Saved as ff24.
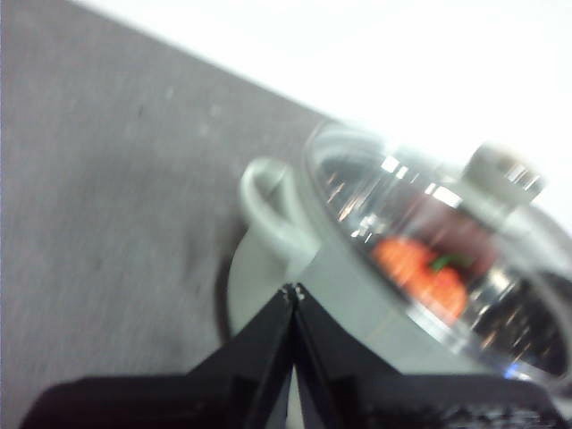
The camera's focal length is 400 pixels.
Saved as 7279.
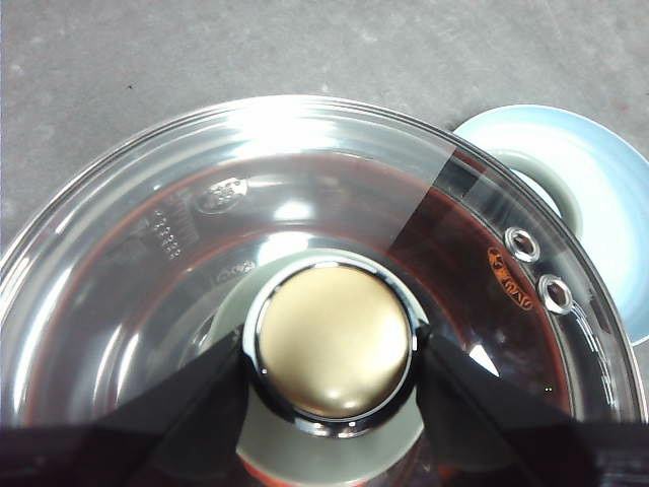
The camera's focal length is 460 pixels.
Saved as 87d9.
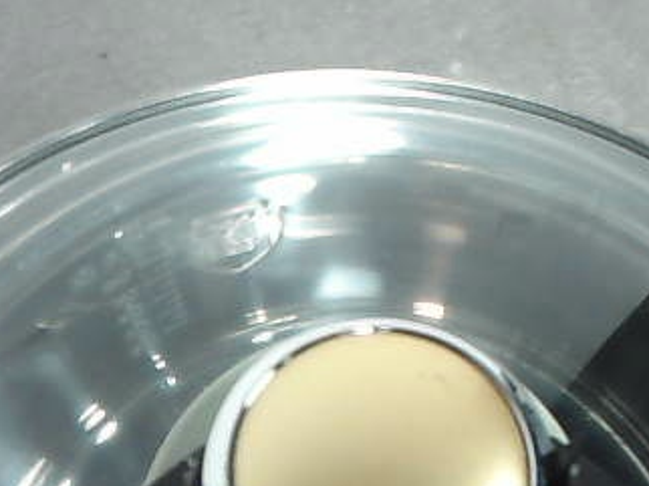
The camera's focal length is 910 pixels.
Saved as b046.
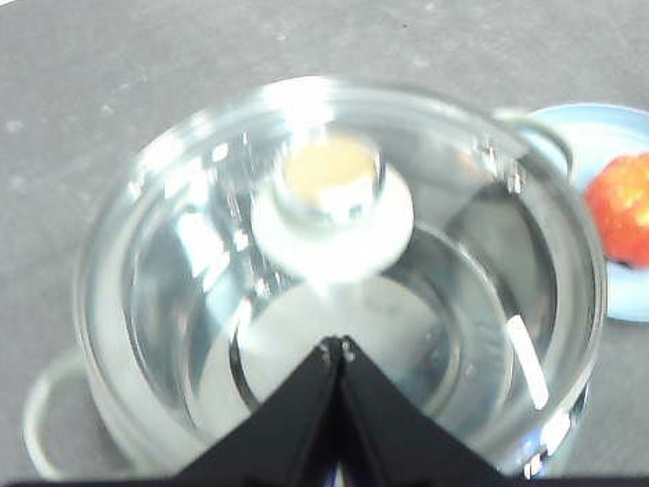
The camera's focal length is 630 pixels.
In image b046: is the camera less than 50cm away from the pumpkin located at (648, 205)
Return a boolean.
True
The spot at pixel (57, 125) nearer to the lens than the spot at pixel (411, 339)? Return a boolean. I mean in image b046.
False
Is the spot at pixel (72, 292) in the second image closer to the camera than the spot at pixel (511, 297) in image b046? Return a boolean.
True
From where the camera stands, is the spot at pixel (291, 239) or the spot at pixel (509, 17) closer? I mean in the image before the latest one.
The spot at pixel (291, 239).
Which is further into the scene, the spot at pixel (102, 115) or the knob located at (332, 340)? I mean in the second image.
The spot at pixel (102, 115).
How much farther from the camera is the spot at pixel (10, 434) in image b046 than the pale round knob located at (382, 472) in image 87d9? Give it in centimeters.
28.9cm.
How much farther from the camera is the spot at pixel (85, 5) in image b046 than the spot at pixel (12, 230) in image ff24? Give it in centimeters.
38.6cm.
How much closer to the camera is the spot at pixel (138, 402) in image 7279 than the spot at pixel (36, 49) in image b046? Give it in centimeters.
54.0cm.
